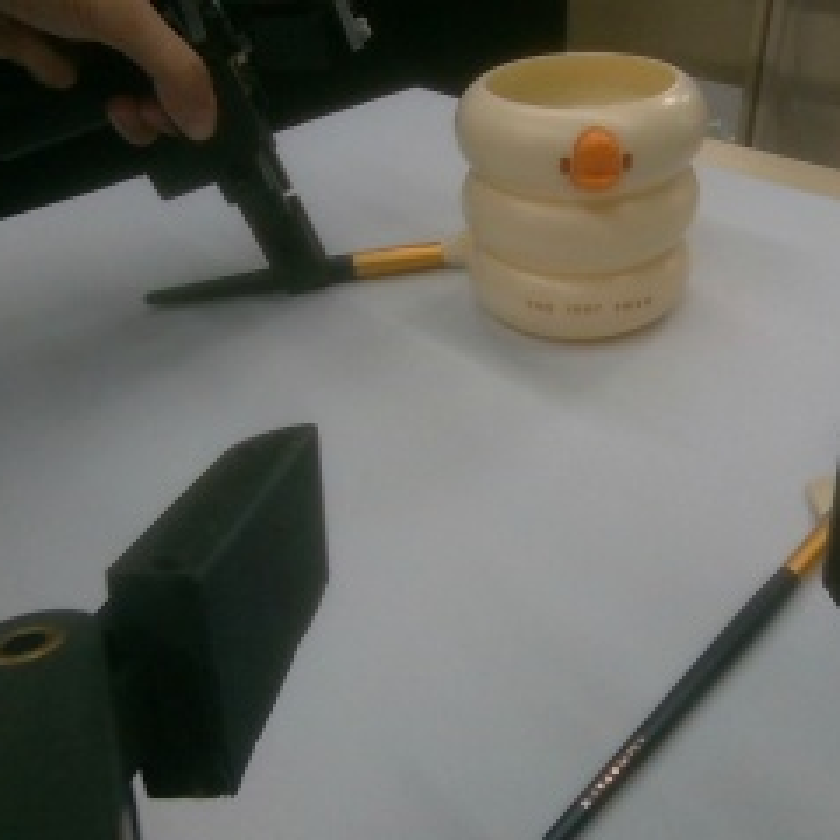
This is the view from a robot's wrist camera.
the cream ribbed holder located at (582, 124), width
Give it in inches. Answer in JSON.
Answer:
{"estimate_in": 3.8}
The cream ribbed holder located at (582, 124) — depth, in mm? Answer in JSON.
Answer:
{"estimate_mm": 274}
